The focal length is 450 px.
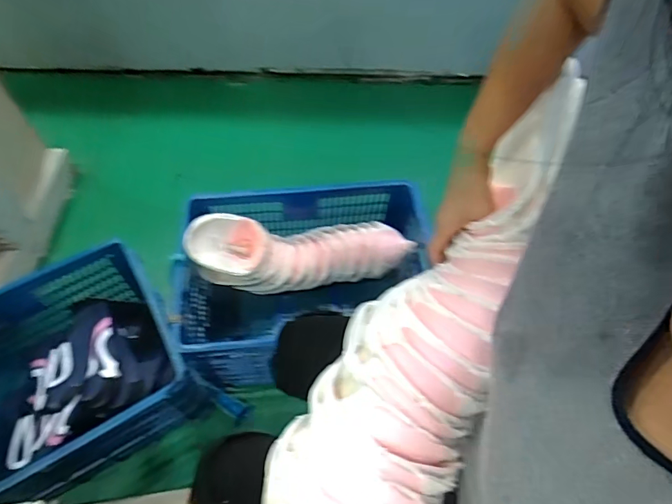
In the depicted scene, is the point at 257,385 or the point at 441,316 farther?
the point at 257,385

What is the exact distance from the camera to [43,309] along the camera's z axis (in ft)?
3.386

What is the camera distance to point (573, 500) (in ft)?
0.831

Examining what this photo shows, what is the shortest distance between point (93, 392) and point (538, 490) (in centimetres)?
97.8

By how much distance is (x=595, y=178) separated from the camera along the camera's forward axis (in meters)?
0.300

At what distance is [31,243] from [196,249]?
57.8 cm

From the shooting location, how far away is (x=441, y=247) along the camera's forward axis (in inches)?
22.77

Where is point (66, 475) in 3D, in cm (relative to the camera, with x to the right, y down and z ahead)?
(-58.9, 48.8, 93.1)

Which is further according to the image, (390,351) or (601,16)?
(390,351)

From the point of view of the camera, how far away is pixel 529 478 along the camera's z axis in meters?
0.276

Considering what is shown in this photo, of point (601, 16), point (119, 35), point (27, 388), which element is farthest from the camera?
point (119, 35)

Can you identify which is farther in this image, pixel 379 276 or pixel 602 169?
pixel 379 276

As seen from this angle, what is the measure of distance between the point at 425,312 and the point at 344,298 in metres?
0.783

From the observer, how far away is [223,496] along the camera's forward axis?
21.52 inches

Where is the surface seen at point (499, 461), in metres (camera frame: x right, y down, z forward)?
(0.102, 0.133, 0.297)

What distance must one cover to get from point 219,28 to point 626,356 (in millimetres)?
1674

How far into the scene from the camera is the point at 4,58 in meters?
1.673

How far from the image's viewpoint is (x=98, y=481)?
97.6 cm

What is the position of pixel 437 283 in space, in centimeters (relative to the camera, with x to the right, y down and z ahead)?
(11.2, 3.6, 52.1)

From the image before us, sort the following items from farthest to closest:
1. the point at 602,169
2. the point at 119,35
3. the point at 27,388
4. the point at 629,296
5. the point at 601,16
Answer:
the point at 119,35 > the point at 27,388 > the point at 601,16 > the point at 602,169 > the point at 629,296

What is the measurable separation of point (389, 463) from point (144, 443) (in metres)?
0.827

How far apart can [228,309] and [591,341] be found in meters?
1.049

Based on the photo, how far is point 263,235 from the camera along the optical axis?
3.779 feet
